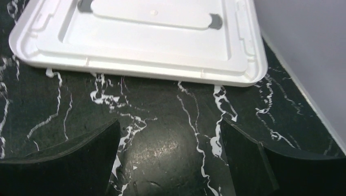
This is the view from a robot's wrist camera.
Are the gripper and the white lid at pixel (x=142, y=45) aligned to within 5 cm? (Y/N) Y
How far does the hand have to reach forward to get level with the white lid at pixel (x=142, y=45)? 11.5 cm
